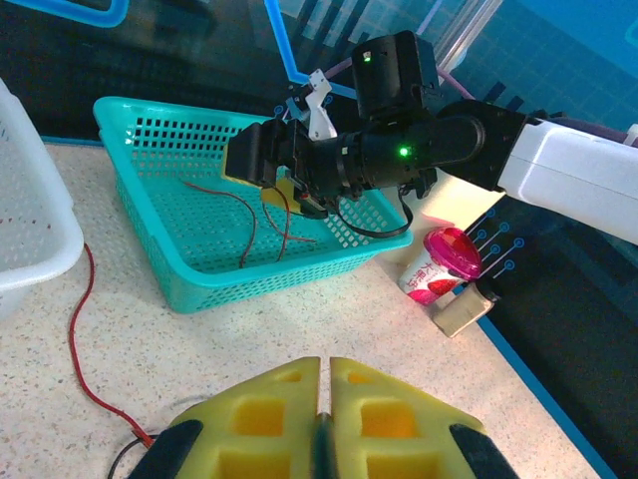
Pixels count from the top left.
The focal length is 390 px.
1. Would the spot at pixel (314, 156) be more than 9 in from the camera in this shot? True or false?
true
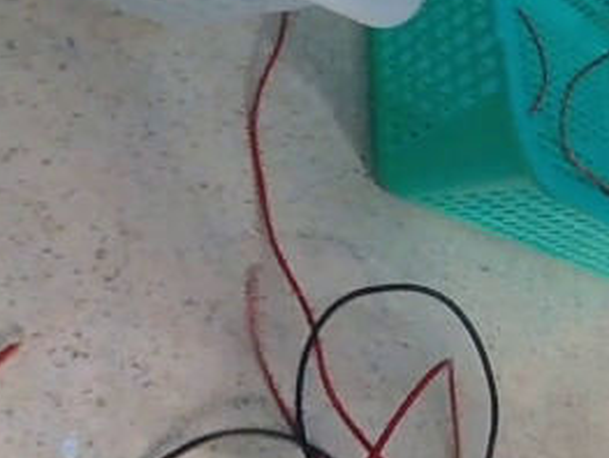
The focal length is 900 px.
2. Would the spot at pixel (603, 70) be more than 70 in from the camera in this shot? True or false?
false
